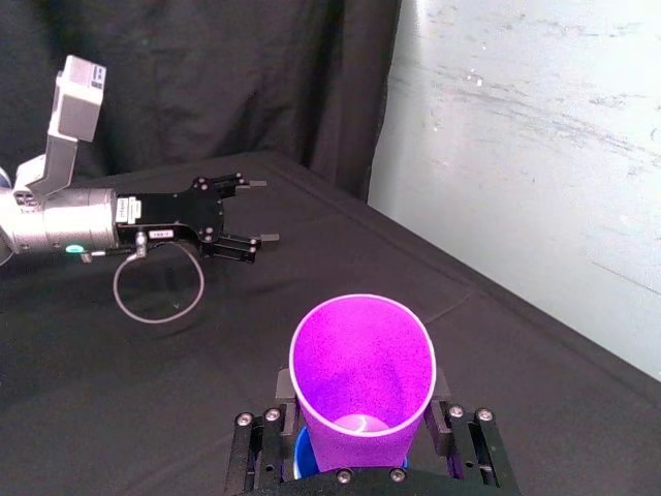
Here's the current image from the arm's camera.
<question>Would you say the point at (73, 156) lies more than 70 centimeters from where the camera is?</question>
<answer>no</answer>
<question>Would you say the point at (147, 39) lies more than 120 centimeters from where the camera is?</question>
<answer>no</answer>
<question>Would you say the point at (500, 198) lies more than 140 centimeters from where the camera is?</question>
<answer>no</answer>
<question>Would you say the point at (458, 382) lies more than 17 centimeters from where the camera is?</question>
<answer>yes</answer>
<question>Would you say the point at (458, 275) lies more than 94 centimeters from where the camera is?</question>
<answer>no</answer>
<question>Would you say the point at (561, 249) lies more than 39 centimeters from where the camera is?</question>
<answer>yes</answer>
